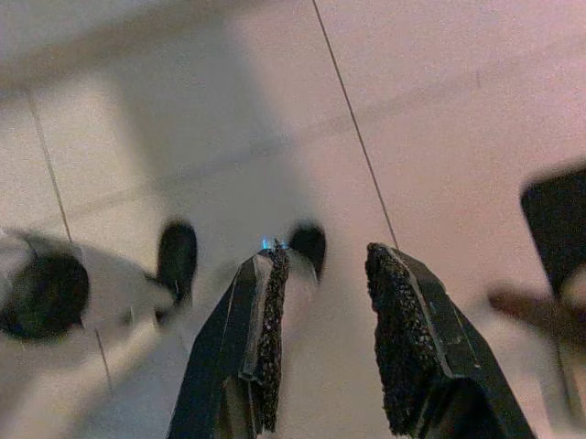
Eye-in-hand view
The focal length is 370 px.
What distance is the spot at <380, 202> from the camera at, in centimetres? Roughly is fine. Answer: 64 cm
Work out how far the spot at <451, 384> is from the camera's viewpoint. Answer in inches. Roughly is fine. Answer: 3 in
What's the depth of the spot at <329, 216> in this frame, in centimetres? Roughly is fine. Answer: 65 cm
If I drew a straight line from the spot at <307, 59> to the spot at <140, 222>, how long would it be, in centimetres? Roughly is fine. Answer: 41 cm
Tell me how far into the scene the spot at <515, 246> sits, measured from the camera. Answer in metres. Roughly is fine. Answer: 0.64 m
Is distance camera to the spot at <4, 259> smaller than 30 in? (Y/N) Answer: Y
